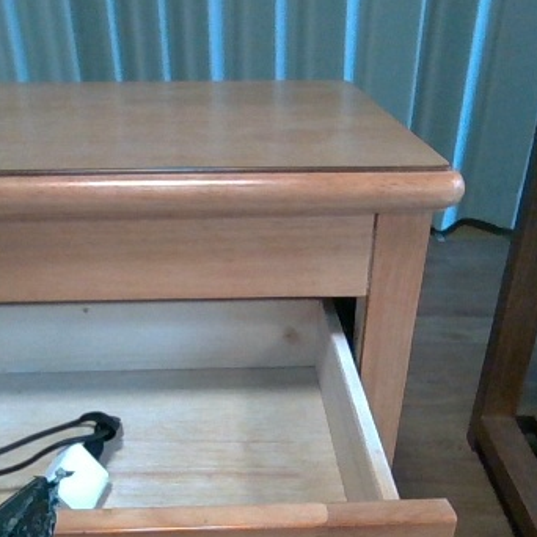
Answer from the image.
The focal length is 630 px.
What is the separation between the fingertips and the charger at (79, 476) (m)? 0.341 meters.
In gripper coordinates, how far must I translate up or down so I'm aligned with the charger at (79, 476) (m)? Down by 0.208 meters.
